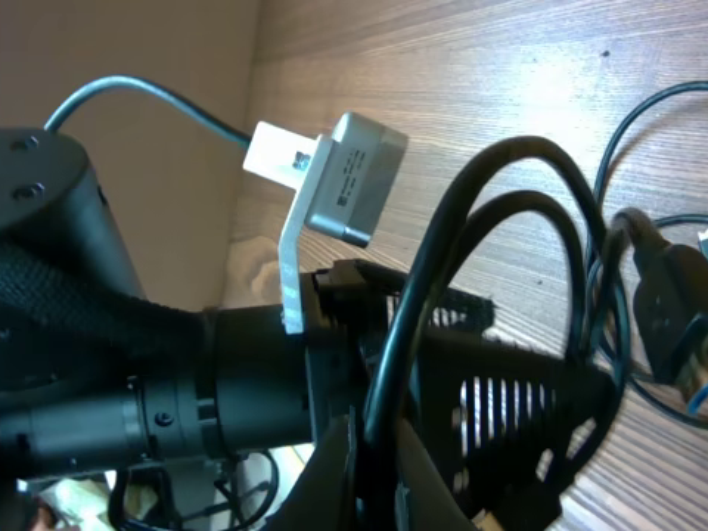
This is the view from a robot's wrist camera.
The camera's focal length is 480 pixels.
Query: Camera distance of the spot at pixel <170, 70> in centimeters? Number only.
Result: 75.3
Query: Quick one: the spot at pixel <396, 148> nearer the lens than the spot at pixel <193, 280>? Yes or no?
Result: Yes
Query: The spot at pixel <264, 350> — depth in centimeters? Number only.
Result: 17.0
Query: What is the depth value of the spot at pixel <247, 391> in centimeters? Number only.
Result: 16.6
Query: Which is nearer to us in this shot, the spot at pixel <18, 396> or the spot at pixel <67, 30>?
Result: spot at pixel <18, 396>
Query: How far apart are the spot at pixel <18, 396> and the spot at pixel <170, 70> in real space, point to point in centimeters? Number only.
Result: 71.6
